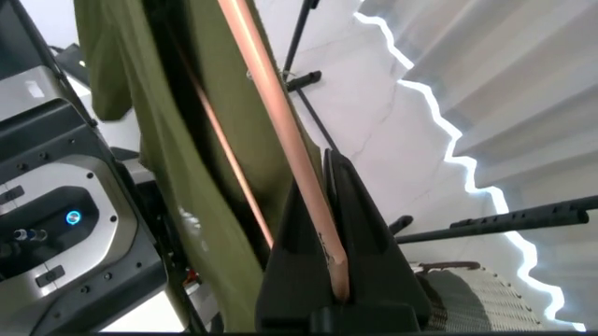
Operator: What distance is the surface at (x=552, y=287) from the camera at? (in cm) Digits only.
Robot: 125.9
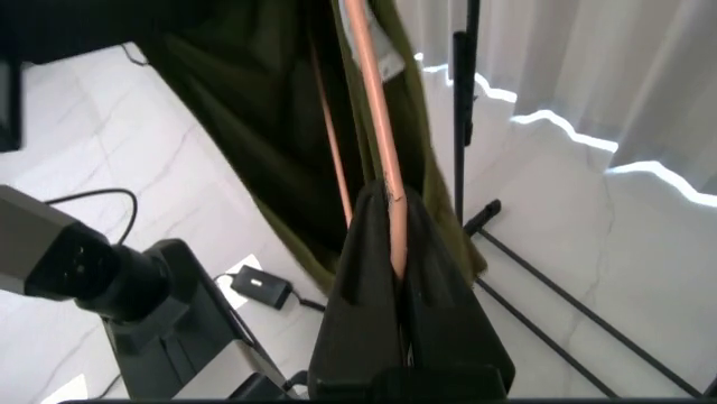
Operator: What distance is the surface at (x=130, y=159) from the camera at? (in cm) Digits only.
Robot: 181.2
